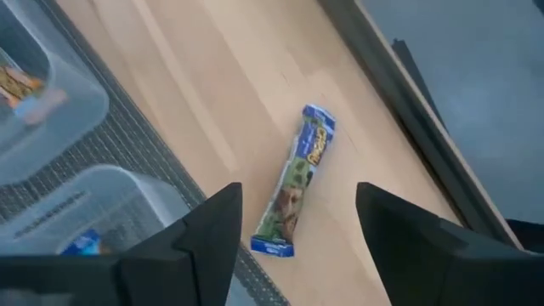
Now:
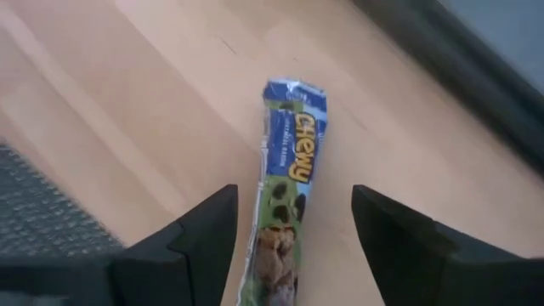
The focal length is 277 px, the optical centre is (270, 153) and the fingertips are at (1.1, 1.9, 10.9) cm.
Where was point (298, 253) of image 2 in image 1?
[301, 205]
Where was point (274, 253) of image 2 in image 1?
[289, 200]
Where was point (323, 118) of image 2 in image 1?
[331, 133]
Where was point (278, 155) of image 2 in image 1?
[303, 147]
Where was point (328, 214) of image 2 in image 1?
[322, 189]
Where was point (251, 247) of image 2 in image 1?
[275, 195]
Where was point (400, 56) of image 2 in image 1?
[384, 111]
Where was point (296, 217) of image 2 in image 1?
[305, 183]
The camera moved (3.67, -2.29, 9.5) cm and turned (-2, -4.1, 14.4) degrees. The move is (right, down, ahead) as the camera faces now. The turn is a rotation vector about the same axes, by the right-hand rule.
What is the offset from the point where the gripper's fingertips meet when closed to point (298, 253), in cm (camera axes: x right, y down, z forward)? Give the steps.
Match in image 1: (301, 205)
Lens distortion: small
Without the rotation = (301, 205) rotated by (2, 4.1, -14.4) degrees = (332, 184)
Shift in y = 184 − 253 = -69 px
Pixels from centre = 184 − 153 = 31 px
Depth = (focal length × move down − pixels from centre × move ahead) / shift = (277 × (-2.29) − 31 × 9.5) / (-69) = (-634.33 − 294.5) / (-69) = -928.83 / (-69) = 13.5 cm
Right of the camera = (x − centre x) × depth / focal length = (298 − 270) × 13.5 / 277 = 1.4 cm
Down from the camera = (y − centre y) × depth / focal length = (253 − 153) × 13.5 / 277 = 4.9 cm
Offset = (right, down, depth) − fingertips = (1.4, 4.9, 13.5) − (1.1, 1.9, 10.9) = (0.3, 3.0, 2.6) cm
Between the fingers? no
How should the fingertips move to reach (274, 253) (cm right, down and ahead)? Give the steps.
Match in image 1: (289, 200)
Lens distortion: small
Without the rotation = (289, 200) rotated by (2, 4.1, -14.4) degrees = (319, 182)
Shift in y = 182 − 253 = -71 px
Pixels from centre = 182 − 153 = 29 px
Depth = (focal length × move down − pixels from centre × move ahead) / shift = (277 × (-2.29) − 29 × 9.5) / (-71) = (-634.33 − 275.5) / (-71) = -909.83 / (-71) = 12.8 cm
Right of the camera = (x − centre x) × depth / focal length = (274 − 270) × 12.8 / 277 = 0.2 cm
Down from the camera = (y − centre y) × depth / focal length = (253 − 153) × 12.8 / 277 = 4.6 cm
Offset = (right, down, depth) − fingertips = (0.2, 4.6, 12.8) − (1.1, 1.9, 10.9) = (-0.9, 2.7, 1.9) cm
Between the fingers? no
